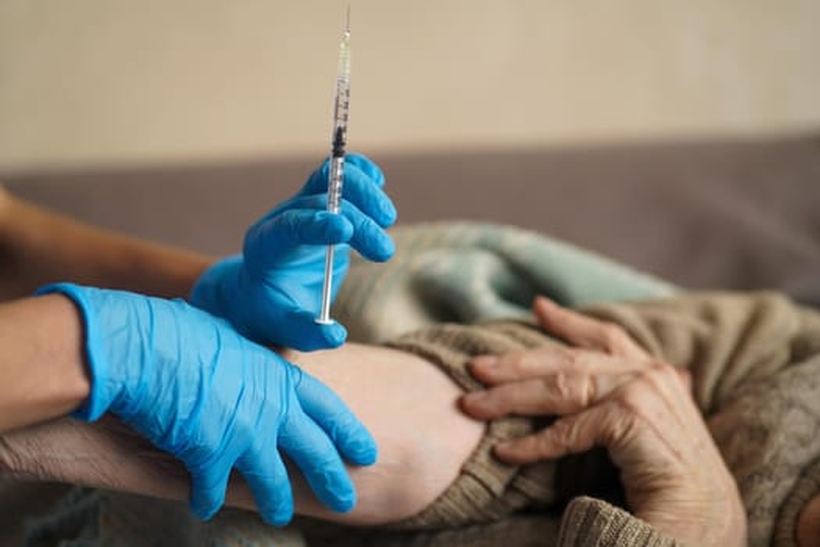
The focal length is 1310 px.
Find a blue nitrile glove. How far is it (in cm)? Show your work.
Position in the image: (217, 402)
Edge pixels: (39, 293), (355, 493)
Size in the image = √((355 − 39)² + (493 − 293)²) = 374 px
Actual size ≈ 17.2 cm
Distance from the camera = focal length × actual size / size in the image = 1310 × 17.2 / 374 = 60.2 cm
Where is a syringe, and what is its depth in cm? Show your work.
Position in the image: (335, 166)
Edge pixels: (325, 322), (347, 13)
Size in the image = √((347 − 325)² + (322 − 13)²) = 310 px
Actual size ≈ 14.7 cm
Distance from the camera = focal length × actual size / size in the image = 1310 × 14.7 / 310 = 62.1 cm
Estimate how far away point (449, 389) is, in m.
0.714
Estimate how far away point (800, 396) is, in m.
0.722
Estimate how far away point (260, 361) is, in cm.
62.2
